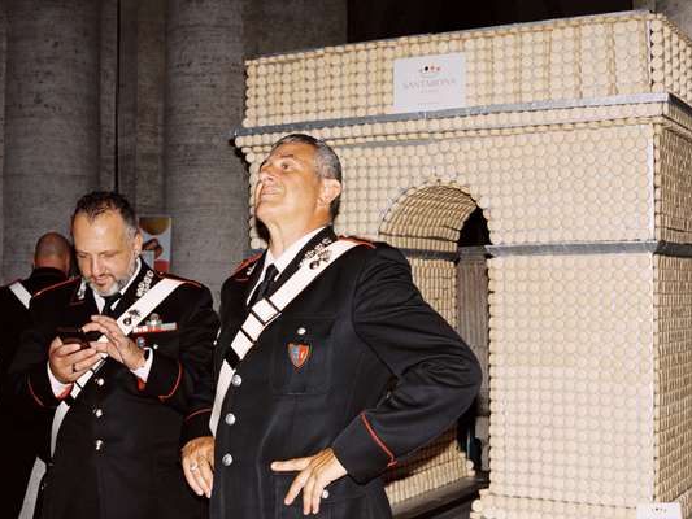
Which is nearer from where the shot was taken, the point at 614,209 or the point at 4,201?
the point at 614,209

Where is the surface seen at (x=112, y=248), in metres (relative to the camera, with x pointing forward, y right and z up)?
(3.37, -0.79, 0.04)

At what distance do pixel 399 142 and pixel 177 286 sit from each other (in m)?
3.89

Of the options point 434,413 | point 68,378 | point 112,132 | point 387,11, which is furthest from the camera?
point 387,11

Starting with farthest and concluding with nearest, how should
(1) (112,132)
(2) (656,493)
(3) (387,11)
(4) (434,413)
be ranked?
(3) (387,11), (1) (112,132), (2) (656,493), (4) (434,413)

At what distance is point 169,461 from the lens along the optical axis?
3493 millimetres

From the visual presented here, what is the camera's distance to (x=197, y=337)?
3.52 meters

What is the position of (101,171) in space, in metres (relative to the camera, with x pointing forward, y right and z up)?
(11.30, -2.78, 1.00)

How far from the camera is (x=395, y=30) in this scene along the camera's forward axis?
1386 centimetres

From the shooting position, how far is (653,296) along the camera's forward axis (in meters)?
6.24

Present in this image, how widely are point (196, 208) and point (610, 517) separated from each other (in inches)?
186

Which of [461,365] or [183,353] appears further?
[183,353]

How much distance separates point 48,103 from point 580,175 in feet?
17.7

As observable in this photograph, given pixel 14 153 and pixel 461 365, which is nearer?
pixel 461 365

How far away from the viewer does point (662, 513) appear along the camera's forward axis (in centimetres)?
617

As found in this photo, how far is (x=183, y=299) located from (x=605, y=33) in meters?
3.96

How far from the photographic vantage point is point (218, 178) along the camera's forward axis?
9.28m

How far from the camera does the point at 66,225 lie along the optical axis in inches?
372

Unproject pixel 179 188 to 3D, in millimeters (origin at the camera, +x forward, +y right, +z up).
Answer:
(9304, -1559, 664)

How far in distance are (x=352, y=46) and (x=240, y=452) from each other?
5077mm

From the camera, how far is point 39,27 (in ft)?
31.4

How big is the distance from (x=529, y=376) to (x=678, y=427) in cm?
107

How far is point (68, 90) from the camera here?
957 centimetres
